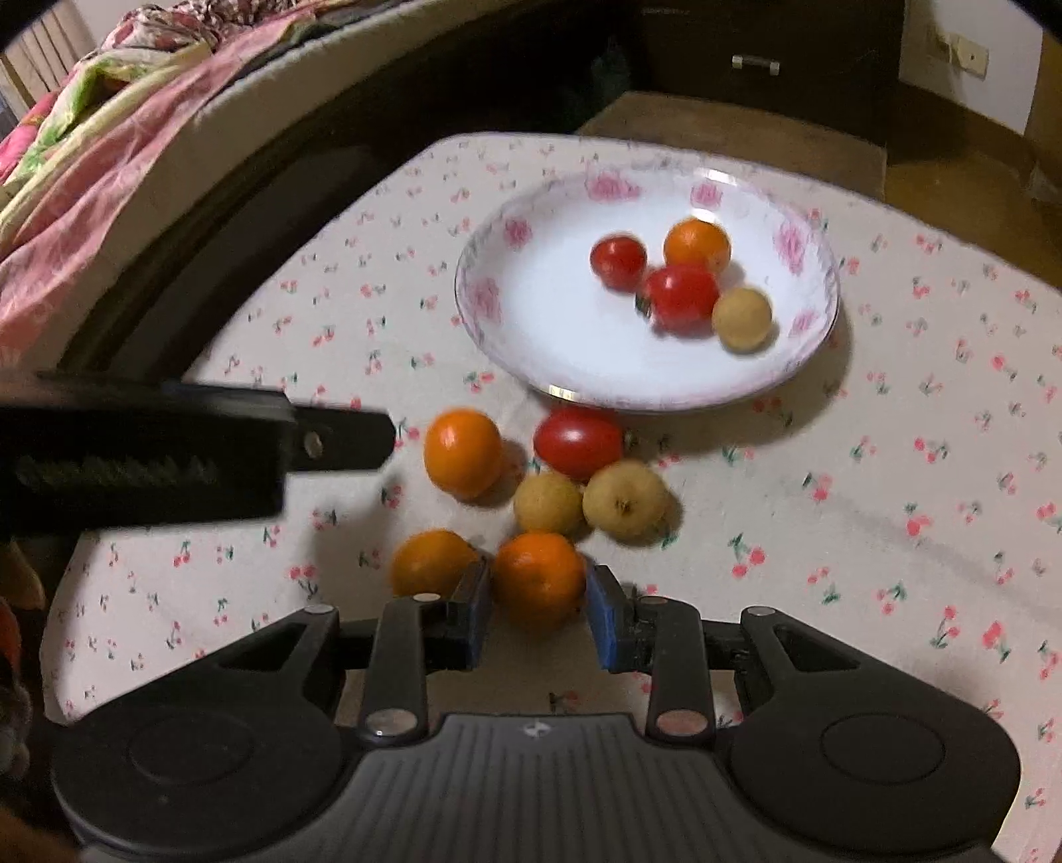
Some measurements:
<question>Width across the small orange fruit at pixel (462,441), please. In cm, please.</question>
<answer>Roughly 3.2 cm</answer>
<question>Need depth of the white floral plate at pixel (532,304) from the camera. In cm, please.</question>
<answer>Roughly 24.5 cm</answer>
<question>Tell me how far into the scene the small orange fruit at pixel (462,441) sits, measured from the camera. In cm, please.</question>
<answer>Roughly 18.9 cm</answer>
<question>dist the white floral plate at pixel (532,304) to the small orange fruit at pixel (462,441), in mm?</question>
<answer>Roughly 96 mm</answer>
